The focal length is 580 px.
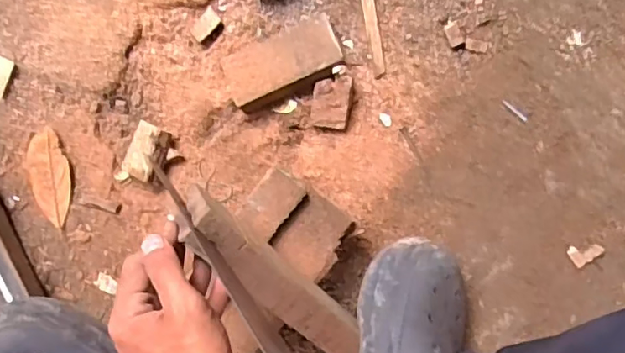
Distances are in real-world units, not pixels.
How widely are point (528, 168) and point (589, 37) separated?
5.58 inches

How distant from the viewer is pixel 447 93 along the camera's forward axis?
59.6cm

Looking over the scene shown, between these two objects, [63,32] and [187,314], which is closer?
[187,314]

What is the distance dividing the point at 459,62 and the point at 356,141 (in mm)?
132

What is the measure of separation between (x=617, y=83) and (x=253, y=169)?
1.252ft

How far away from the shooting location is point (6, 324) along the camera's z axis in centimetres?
46.1

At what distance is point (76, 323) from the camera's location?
0.49 metres

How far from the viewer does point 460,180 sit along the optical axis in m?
0.60

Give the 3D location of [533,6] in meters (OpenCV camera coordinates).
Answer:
(0.221, -0.170, 0.581)

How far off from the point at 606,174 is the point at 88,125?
540 mm

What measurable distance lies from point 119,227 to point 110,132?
10.3 centimetres

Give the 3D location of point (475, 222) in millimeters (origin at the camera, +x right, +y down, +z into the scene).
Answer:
(170, 48, 600)

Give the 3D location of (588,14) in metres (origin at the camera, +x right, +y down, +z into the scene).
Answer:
(0.274, -0.160, 0.577)

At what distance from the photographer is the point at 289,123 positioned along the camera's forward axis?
24.27 inches

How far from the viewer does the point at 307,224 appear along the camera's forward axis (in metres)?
0.53

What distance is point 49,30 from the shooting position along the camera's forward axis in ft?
1.99

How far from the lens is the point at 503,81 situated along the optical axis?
1.947 ft

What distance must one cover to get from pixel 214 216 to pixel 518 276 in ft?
1.15

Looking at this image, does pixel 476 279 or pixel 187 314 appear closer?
pixel 187 314

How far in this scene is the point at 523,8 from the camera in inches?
22.94

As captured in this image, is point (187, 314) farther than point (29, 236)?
No
